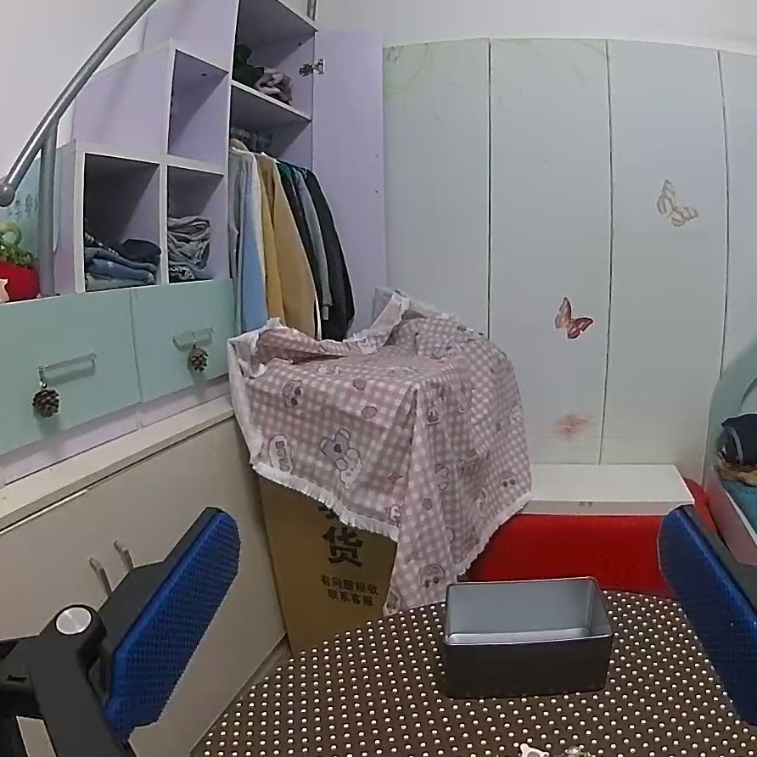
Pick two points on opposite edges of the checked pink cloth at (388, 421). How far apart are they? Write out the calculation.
Real size ≈ 71.7 cm
Opposite edges: (309, 337), (492, 532)
Size in the image = √((492 - 309)² + (532 - 337)²) = 267 px
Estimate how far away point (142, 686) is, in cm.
6.4
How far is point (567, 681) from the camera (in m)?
0.39
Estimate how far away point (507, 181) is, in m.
1.67
